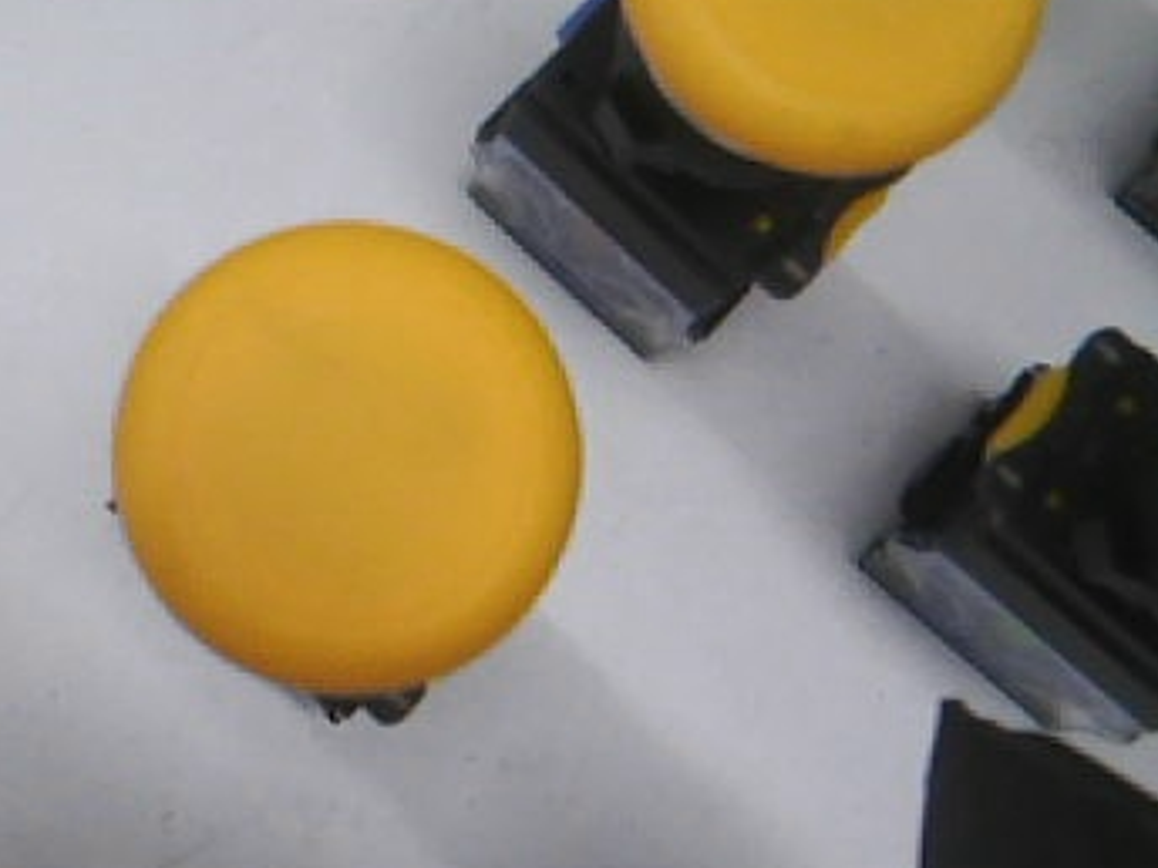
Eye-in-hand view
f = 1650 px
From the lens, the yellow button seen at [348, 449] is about 13.0 centimetres away.
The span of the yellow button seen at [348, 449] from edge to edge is 3.7 centimetres.
